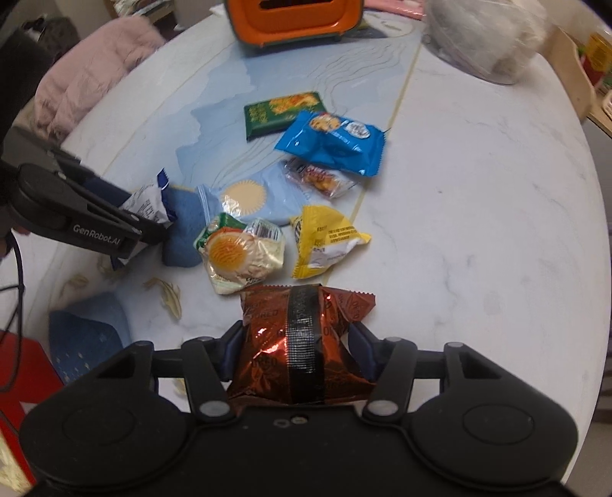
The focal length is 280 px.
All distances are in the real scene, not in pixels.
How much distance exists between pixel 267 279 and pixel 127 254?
10.2 cm

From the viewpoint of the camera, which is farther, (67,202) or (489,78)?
(489,78)

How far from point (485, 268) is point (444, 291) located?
0.046 m

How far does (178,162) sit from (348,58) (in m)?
0.266

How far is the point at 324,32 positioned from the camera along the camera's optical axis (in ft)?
1.017

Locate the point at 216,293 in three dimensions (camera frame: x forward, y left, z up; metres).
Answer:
(0.210, 0.064, -0.025)

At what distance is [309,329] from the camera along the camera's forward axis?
0.112m

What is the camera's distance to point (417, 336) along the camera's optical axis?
186 millimetres

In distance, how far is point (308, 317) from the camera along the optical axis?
0.383ft

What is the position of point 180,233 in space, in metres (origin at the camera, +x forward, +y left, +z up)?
(0.233, 0.104, 0.023)

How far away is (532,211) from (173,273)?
13.51 inches

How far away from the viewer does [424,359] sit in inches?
3.39

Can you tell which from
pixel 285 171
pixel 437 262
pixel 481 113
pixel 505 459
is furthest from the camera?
pixel 481 113

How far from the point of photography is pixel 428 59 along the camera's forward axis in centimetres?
31.2

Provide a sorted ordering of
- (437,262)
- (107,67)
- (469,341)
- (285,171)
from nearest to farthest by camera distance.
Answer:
(469,341)
(437,262)
(285,171)
(107,67)

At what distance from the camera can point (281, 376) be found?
0.103m

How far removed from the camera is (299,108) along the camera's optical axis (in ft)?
0.854

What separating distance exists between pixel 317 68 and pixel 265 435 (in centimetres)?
38.6

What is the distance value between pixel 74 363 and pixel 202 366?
0.233 meters

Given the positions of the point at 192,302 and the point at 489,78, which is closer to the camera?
the point at 192,302

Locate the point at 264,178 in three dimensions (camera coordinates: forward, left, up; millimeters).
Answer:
(232, 30, 69)

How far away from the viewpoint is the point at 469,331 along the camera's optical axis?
0.598 ft
